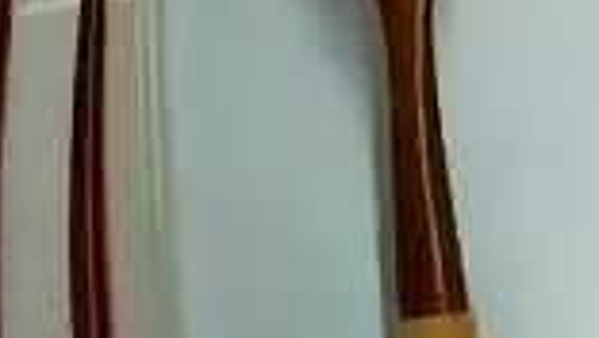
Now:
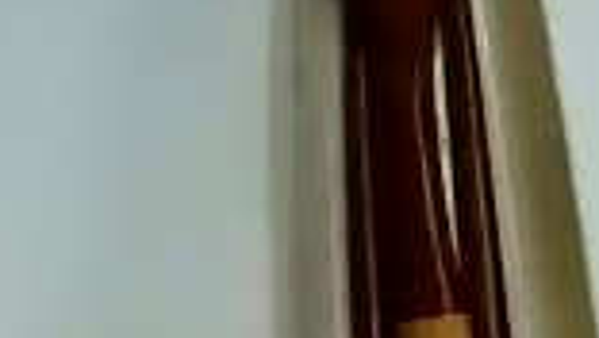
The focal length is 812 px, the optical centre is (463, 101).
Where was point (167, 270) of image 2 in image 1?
out of view
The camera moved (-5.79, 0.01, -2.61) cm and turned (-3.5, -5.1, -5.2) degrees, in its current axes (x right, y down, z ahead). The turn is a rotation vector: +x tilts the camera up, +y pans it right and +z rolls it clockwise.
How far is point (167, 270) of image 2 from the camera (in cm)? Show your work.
In image 1: out of view, so can't triangulate
Depth by eye ≈ 14.5 cm
